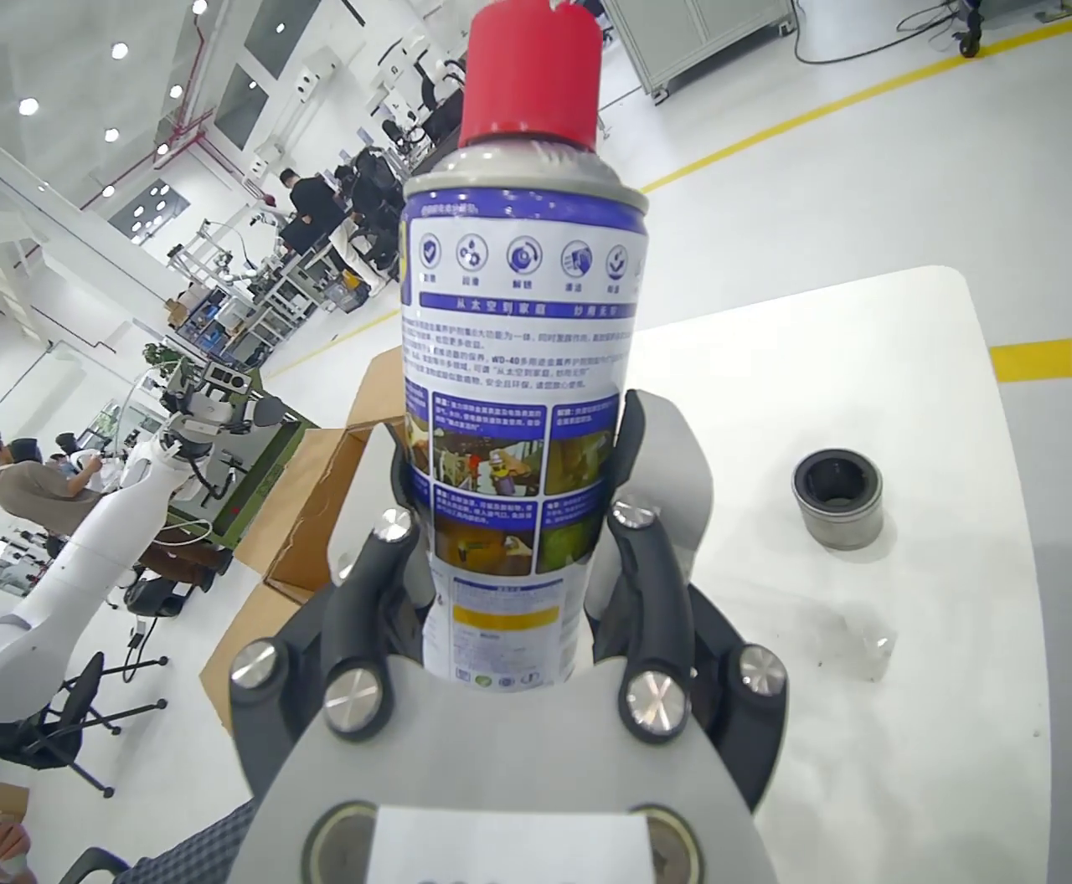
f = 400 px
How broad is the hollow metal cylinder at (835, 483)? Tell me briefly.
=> Approximately 50 mm.
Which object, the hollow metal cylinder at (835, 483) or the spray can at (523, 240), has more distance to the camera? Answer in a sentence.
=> That's the hollow metal cylinder.
